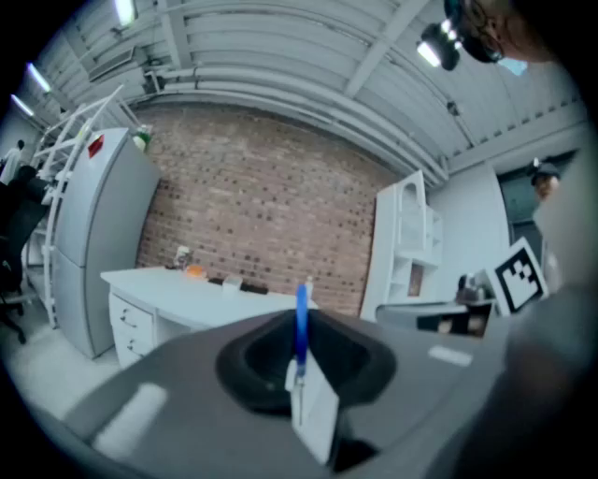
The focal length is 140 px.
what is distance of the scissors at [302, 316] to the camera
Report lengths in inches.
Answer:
The depth is 4 inches.
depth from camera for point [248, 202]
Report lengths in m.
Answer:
Approximately 1.09 meters.
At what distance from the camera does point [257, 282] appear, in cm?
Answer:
105 centimeters or so.
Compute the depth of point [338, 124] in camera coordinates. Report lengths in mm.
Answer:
That's 1243 millimeters.
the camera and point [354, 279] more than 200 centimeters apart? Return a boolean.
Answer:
false
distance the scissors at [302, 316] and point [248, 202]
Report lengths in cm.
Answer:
approx 113 centimeters
